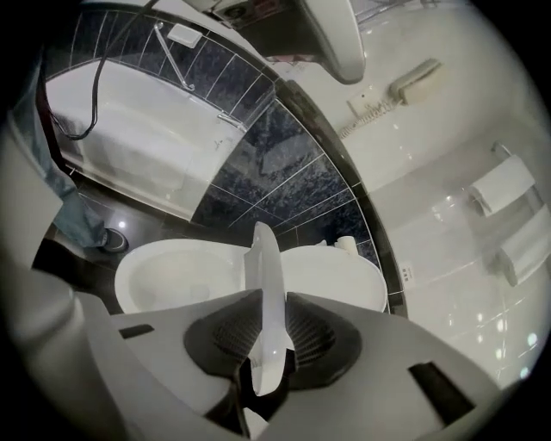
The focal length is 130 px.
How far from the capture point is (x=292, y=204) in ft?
2.104

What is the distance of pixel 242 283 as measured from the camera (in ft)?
1.522

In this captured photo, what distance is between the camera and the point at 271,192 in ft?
1.853

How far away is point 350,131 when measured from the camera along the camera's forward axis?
0.281m

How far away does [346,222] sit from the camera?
1.983ft

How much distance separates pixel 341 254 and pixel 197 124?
102.2 cm

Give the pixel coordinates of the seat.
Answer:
(263, 293)

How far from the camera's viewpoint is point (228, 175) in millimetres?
471

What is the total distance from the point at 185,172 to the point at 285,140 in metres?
0.437

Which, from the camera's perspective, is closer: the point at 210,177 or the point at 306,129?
the point at 306,129

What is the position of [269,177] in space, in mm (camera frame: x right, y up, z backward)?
(-29, 184, -493)

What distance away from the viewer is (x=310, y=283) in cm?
40.2

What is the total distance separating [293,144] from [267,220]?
475 mm

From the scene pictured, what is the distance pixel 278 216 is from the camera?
739mm

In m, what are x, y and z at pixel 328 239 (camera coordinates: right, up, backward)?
(0.270, -0.074, -0.651)

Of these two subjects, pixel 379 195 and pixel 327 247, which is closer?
pixel 327 247

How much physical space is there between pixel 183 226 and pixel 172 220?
80 millimetres

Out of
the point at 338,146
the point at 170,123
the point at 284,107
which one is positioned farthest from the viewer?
the point at 170,123
